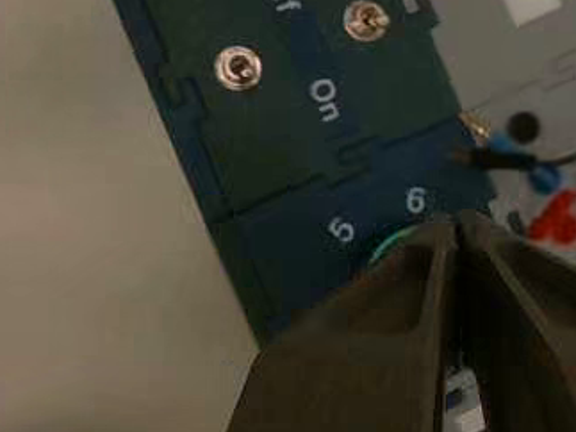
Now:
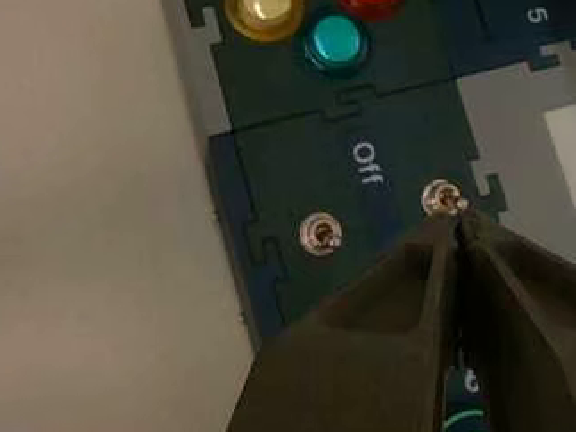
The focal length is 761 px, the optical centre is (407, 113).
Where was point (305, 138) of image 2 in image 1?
out of view
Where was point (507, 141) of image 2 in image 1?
out of view
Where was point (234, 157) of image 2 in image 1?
out of view
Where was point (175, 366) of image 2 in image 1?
[125, 222]
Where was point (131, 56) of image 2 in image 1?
out of view
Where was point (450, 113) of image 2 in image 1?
out of view
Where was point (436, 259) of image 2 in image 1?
on the gripper
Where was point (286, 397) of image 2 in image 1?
on the gripper
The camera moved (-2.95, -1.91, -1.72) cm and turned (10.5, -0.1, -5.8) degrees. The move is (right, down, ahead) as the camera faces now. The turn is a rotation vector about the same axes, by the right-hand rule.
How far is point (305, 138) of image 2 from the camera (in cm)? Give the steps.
Same point in image 1: out of view, so can't triangulate
Depth by eye ~ 31.4 cm
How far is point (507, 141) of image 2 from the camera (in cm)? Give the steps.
Same point in image 1: out of view, so can't triangulate
Depth by eye ~ 33.9 cm
